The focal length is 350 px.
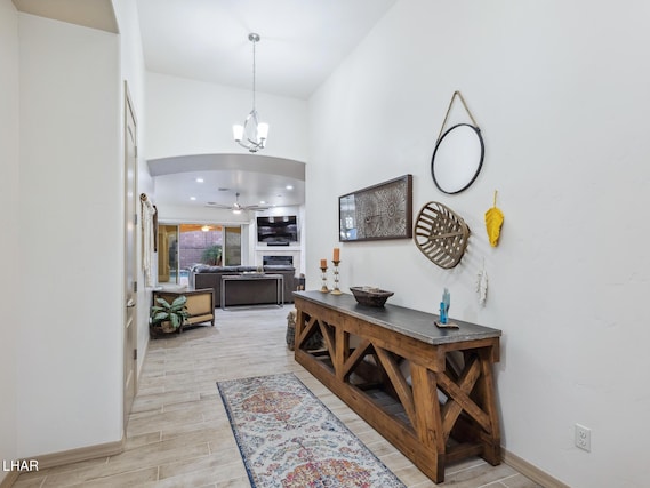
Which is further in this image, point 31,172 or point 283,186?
point 283,186

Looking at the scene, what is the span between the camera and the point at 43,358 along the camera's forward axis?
2.06 m

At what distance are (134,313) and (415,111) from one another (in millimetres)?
2956

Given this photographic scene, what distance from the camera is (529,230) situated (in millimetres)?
2003

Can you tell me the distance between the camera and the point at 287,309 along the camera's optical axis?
7736 millimetres

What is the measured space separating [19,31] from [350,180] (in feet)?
9.46

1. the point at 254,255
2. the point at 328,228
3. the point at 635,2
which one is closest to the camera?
the point at 635,2

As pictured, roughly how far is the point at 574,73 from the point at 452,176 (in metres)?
0.90

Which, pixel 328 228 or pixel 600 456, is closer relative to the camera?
pixel 600 456

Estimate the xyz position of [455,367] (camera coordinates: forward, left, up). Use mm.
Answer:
(2492, -915, -867)

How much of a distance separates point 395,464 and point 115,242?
2199 mm

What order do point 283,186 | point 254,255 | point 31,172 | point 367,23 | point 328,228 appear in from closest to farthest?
point 31,172 → point 367,23 → point 328,228 → point 283,186 → point 254,255

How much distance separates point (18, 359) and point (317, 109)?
4.19m

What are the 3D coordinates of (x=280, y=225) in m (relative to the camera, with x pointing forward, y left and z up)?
(12.23, 1.55, 0.63)

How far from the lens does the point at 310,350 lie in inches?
171

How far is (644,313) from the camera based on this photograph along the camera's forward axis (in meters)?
1.53

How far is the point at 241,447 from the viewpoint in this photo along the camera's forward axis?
2273 mm

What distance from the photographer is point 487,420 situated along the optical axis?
2.10 meters

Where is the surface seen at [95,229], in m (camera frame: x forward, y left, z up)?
(2.19, 1.43, 0.09)

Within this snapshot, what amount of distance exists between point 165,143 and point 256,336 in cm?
294

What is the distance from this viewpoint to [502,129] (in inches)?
85.8

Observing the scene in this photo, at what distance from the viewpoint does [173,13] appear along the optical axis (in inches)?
132

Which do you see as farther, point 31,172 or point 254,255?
point 254,255
